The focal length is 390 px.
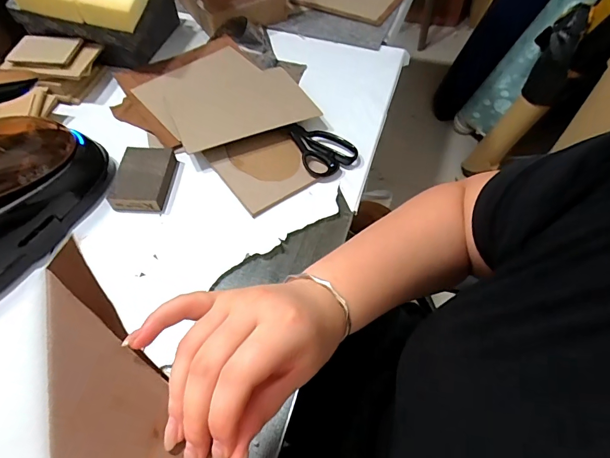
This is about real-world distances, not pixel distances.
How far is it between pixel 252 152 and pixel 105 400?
16.83 inches

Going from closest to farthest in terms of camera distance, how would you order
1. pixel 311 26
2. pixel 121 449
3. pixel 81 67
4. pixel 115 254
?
pixel 121 449
pixel 115 254
pixel 81 67
pixel 311 26

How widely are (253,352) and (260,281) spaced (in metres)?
0.258

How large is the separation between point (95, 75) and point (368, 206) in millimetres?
585

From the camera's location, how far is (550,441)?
19.4 centimetres

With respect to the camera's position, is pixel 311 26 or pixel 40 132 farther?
pixel 311 26

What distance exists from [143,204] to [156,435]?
0.363 meters

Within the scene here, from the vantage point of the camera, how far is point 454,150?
1.676 m

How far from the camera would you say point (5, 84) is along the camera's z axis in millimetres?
446

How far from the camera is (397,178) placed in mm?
1564

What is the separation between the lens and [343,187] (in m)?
0.560

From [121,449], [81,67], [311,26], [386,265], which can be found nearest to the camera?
[121,449]

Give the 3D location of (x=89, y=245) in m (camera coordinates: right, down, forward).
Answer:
(-0.273, 0.020, 0.498)

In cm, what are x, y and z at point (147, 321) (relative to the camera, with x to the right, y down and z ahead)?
(-9.6, 5.7, 24.1)

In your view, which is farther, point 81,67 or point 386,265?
point 81,67

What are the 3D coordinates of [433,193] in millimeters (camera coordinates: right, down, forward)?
(137, -38, 419)

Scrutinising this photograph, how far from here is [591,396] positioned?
18.8 centimetres

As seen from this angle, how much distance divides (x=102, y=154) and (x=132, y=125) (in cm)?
9.2

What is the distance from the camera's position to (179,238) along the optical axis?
0.515 meters

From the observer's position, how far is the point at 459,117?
63.88 inches

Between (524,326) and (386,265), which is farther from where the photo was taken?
(386,265)

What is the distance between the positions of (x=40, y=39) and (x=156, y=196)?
41.6cm

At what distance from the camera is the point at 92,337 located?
0.757ft
